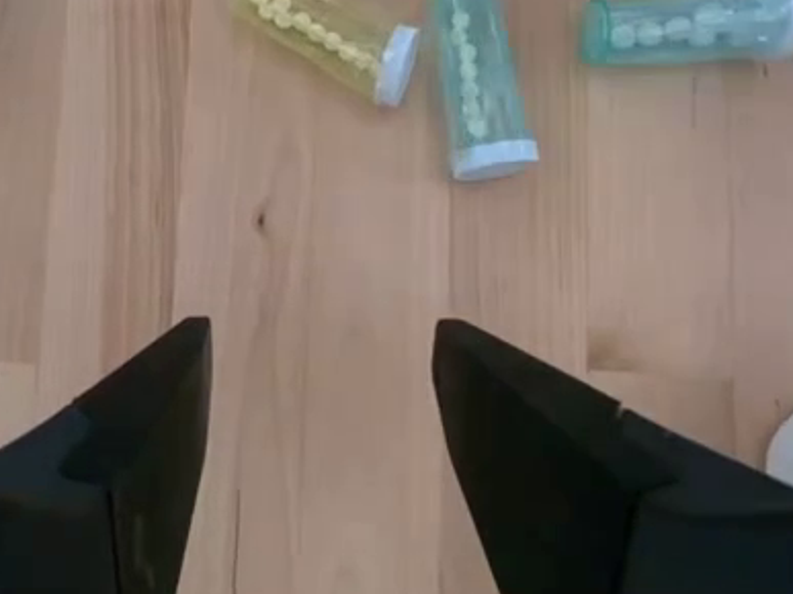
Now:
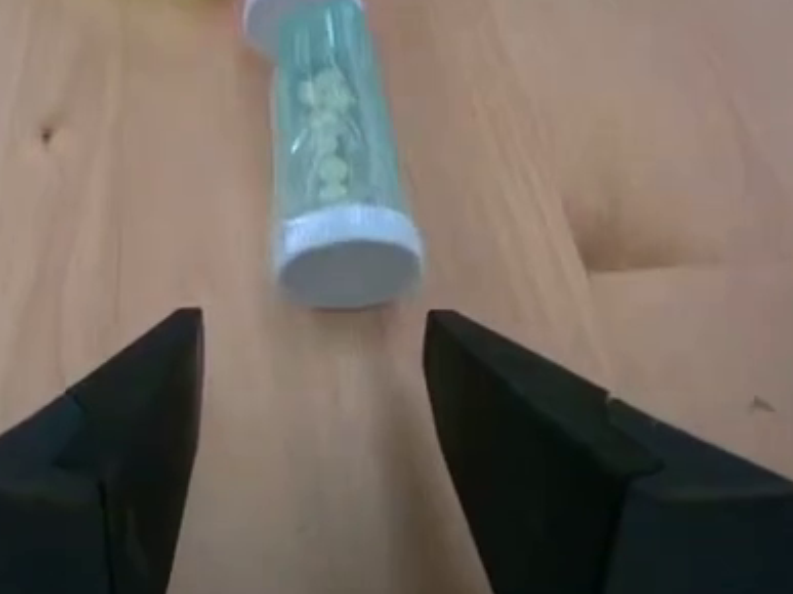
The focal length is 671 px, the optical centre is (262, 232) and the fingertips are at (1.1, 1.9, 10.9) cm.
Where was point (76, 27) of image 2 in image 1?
[280, 123]
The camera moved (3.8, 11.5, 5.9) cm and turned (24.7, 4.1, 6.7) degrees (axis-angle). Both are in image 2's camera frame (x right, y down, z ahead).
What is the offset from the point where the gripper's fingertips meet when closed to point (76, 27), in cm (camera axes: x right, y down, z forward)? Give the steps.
Match in image 1: (280, 123)
Lens distortion: small
With the camera's turn undone = (280, 123) rotated by (-24.7, -4.1, -6.7) degrees = (235, 419)
Disparity in y = 419 − 27 = 392 px
Pixels from centre = 419 − 232 = 187 px
Depth = (focal length × move down − pixels from centre × move ahead) / disparity = (671 × 11.5 − 187 × 5.9) / 392 = (7716.5 − 1103.3) / 392 = 6613.2 / 392 = 16.9 cm
Right of the camera = (x − centre x) × depth / focal length = (76 − 262) × 16.9 / 671 = -4.7 cm
Down from the camera = (y − centre y) × depth / focal length = (27 − 232) × 16.9 / 671 = -5.2 cm
From the fingertips = (right, down, depth) − fingertips = (-4.7, -5.2, 16.9) − (1.1, 1.9, 10.9) = (-5.8, -7.1, 6.0) cm
If I closed now, would that point be between the fingertips? no
